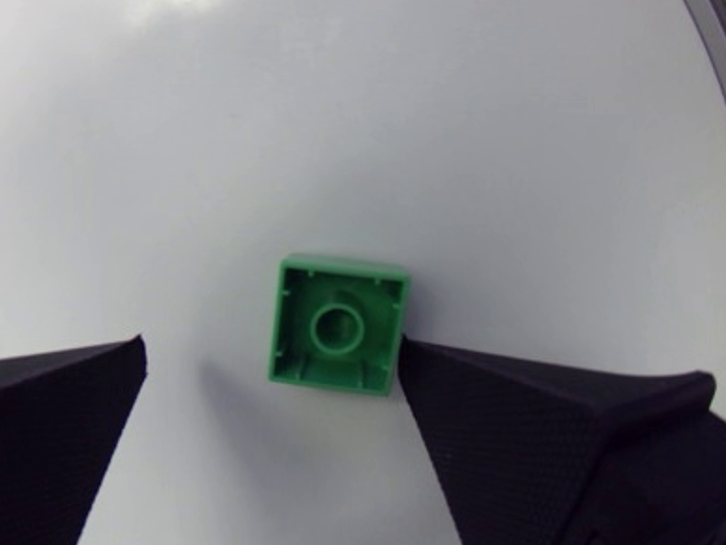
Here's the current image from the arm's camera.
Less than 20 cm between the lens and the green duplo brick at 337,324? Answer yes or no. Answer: yes
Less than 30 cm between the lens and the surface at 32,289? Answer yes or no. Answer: yes
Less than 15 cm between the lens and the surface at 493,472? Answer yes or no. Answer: yes
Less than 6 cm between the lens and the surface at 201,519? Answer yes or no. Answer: no
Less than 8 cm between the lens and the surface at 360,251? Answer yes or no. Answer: no
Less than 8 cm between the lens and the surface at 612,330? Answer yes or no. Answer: no
